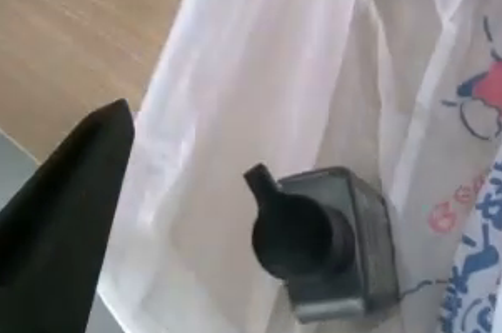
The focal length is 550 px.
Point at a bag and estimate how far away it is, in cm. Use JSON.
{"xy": [389, 37], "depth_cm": 32.4}
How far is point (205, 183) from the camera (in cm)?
27.7
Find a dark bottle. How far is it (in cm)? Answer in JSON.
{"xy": [322, 225], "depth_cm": 19.3}
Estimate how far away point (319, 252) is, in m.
0.192
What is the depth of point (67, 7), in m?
0.434
